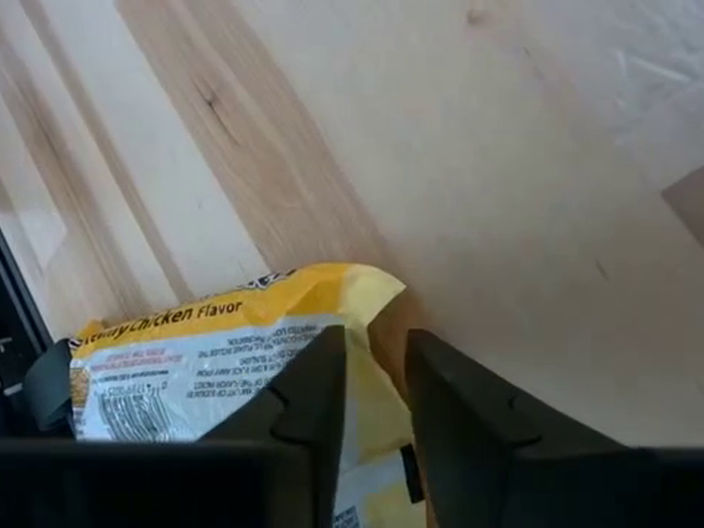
Give me the difference in range between the surface at [258, 169] and the surface at [474, 96], the first being farther. I need it in cm. Answer in JSON.
Answer: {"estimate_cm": 3.5}
Please determine whether the surface at [264, 84] is closer to the camera than the surface at [66, 324]. Answer in JSON.
Answer: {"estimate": true}
Please determine how far apart the surface at [258, 169] and the surface at [264, 84] are. I need it in cm. Answer in JSON.
Answer: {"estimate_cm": 2.4}
Figure out whether the surface at [126, 201] or the surface at [621, 188] is nearer the camera. Answer in JSON.
Answer: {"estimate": "surface at [621, 188]"}
What's the distance from my viewpoint to the surface at [684, 277]? I need it in cm. Answer in JSON.
Answer: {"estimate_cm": 9.1}
